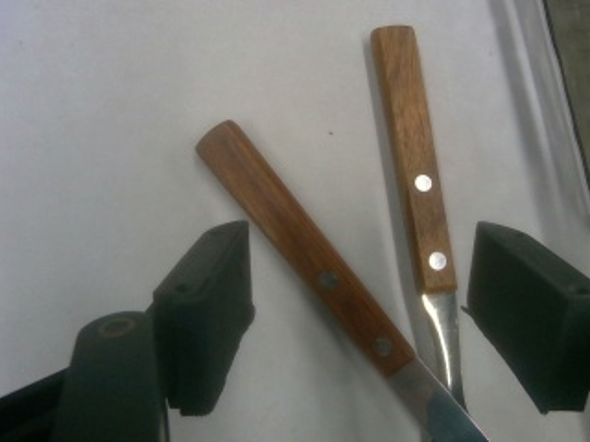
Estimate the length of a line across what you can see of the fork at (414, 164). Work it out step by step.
Real span: about 13.2 cm
Edge pixels: (393, 28), (451, 393)
Apparent span = sqrt((451 - 393)^2 + (393 - 28)^2) = 370 px
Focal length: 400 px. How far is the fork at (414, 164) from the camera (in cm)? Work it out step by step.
Distance = focal length * real span / apparent span = 400 * 13.2 / 370 = 14.3 cm
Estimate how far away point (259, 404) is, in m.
0.13
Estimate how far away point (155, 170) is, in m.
0.14
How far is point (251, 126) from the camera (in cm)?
14.4
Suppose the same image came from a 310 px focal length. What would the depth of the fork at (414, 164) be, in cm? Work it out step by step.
Distance = focal length * real span / apparent span = 310 * 13.2 / 370 = 11.1 cm
